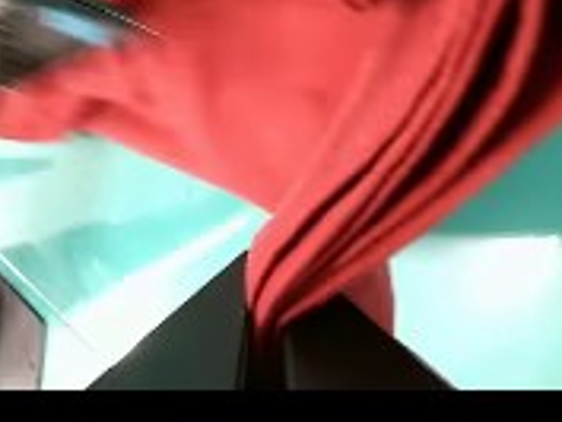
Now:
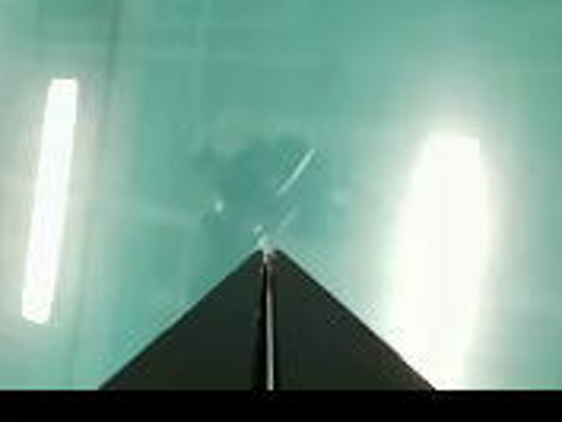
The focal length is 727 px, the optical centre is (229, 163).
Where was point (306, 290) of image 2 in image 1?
on the gripper
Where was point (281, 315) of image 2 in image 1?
on the gripper
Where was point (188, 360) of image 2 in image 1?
on the gripper
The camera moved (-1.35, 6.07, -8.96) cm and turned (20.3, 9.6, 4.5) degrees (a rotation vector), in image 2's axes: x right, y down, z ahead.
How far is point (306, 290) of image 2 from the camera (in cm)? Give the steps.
Same point in image 1: it moves with the camera, so can't triangulate
Estimated depth ≈ 14.5 cm
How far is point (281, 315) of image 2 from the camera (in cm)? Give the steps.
Same point in image 1: it moves with the camera, so can't triangulate
Estimated depth ≈ 13.8 cm
